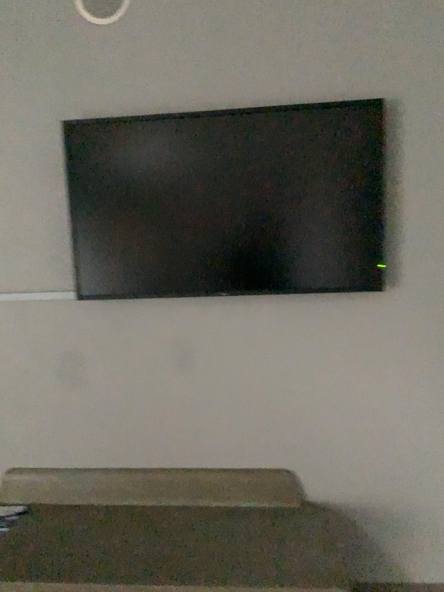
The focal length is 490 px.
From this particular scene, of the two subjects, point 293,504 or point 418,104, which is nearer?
point 418,104

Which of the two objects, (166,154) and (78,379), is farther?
(78,379)

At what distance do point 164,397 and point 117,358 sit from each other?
0.88 feet

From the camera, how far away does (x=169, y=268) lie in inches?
79.4

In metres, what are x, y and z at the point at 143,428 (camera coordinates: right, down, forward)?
(-0.35, 0.62, 2.21)

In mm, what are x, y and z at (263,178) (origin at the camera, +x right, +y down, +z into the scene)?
(167, -436, 1926)

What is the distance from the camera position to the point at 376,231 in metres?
1.91

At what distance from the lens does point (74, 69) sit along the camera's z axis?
2043mm

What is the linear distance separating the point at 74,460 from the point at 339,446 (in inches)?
47.3

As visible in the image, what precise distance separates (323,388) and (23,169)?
1.60 m

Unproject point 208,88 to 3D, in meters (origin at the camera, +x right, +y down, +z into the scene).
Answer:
(-0.05, -0.81, 1.99)

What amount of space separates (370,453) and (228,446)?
605 millimetres

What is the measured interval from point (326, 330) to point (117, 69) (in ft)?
4.52

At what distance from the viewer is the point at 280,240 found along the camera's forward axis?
1.94 m

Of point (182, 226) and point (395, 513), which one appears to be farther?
point (395, 513)

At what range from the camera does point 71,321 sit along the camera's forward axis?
7.19ft

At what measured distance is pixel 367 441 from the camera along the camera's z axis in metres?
2.10

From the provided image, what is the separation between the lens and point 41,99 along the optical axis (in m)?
2.08

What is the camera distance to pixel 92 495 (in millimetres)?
2219

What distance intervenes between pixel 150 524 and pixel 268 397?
2.36 feet

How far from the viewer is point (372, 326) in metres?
2.04
